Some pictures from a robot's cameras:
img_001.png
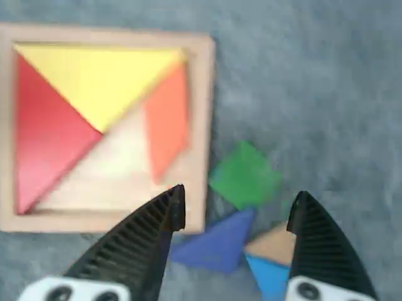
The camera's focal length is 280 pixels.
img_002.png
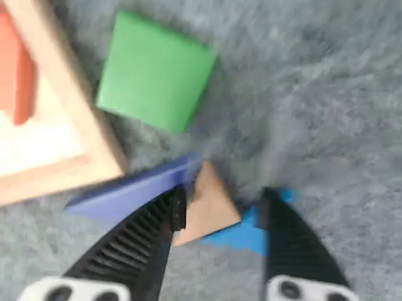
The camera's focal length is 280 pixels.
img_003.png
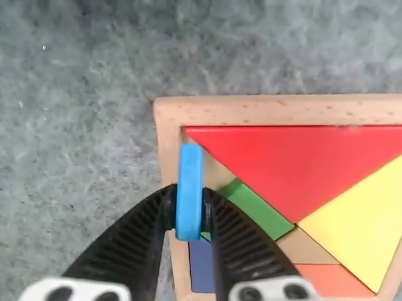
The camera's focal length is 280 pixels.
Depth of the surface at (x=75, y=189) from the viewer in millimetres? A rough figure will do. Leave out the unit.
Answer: 144
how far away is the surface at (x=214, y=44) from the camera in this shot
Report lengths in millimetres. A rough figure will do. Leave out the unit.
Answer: 111
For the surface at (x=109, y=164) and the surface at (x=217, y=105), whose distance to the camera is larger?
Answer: surface at (x=109, y=164)
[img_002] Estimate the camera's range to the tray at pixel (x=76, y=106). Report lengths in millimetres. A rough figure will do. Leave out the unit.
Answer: 108
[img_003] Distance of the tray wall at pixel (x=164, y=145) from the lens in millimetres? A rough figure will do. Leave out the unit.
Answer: 126
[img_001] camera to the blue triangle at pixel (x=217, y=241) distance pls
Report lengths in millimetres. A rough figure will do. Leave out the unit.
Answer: 181
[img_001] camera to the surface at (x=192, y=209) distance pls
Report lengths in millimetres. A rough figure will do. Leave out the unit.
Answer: 175
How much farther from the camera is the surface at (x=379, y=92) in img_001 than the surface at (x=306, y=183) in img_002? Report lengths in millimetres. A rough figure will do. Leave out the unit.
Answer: 55
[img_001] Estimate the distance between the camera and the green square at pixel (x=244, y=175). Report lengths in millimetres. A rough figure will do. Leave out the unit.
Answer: 178
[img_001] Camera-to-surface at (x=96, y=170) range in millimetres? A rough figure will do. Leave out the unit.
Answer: 178
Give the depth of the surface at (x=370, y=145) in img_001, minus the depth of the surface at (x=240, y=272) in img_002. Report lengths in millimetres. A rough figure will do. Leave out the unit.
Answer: 30
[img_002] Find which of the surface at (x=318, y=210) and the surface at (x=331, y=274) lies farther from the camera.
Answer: surface at (x=318, y=210)
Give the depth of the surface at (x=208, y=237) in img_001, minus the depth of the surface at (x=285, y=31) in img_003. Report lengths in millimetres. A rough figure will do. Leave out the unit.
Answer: 71
